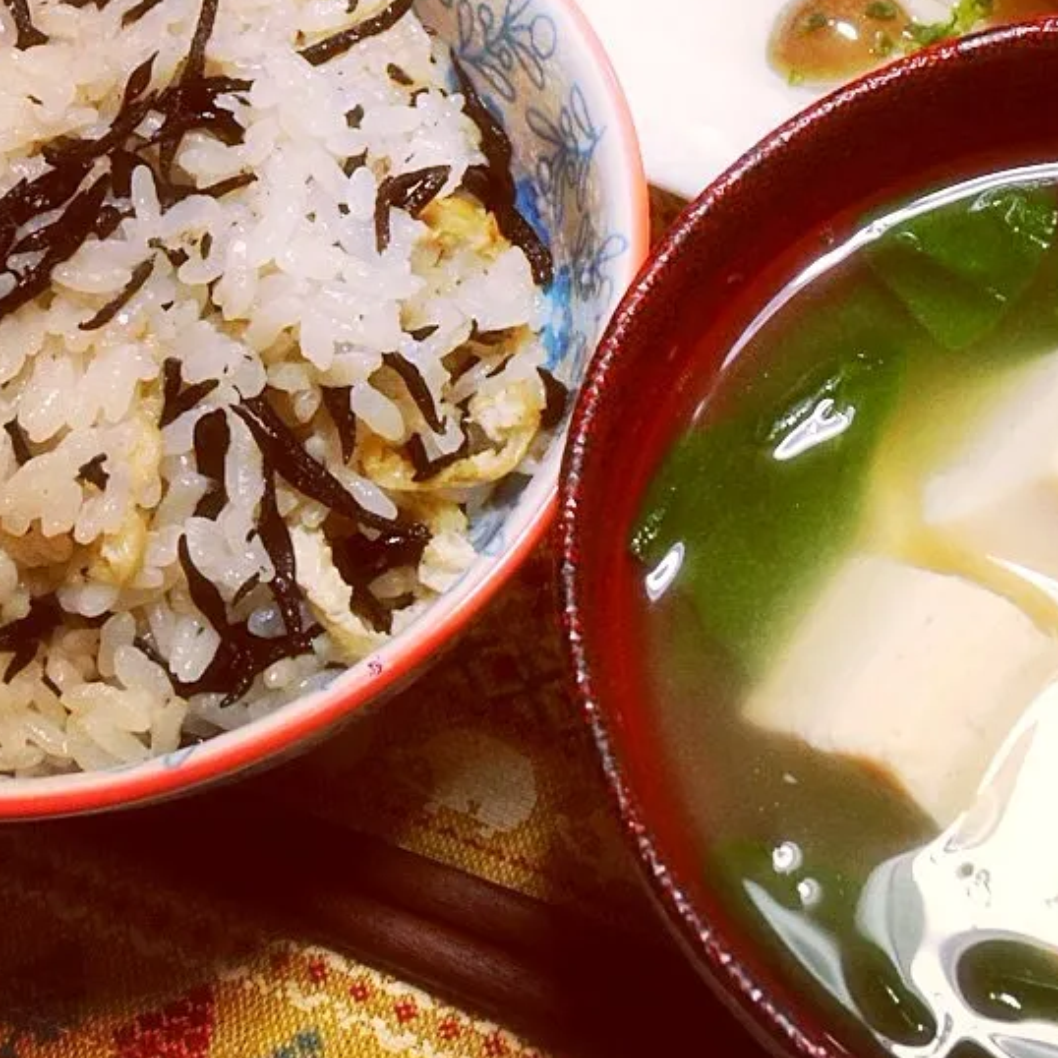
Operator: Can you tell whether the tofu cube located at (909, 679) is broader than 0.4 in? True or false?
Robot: true
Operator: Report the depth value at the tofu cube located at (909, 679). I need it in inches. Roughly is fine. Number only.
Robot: 11
